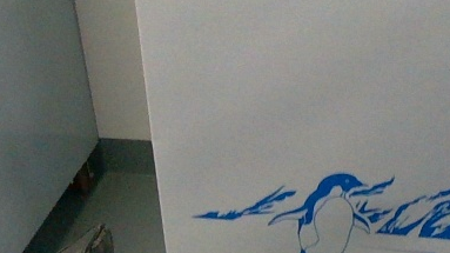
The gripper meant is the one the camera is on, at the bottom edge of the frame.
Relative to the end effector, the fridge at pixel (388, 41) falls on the right.
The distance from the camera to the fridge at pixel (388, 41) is 392 millimeters.
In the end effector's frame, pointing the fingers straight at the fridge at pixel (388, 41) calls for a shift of 102 millimeters right and 52 millimeters down.
